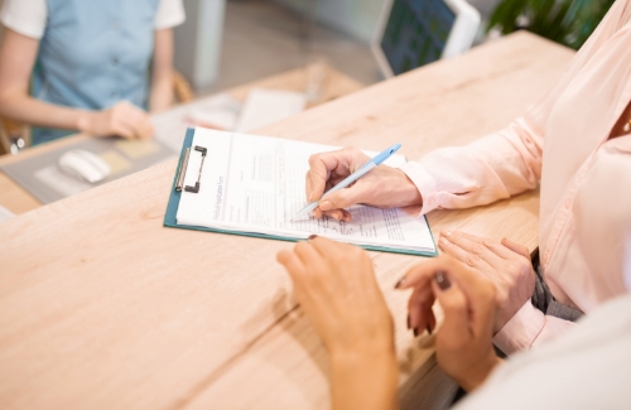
closest to lens, the spot at pixel (x=422, y=290) or the blue pen near (x=351, y=178): The spot at pixel (x=422, y=290).
the teal clipboard near (x=177, y=197) observed depth: 700 mm.
deeper of the white paper on desk near (x=280, y=194) and the spot at pixel (x=187, y=274): The white paper on desk near (x=280, y=194).
the spot at pixel (x=353, y=221) distance to camera: 724 mm.
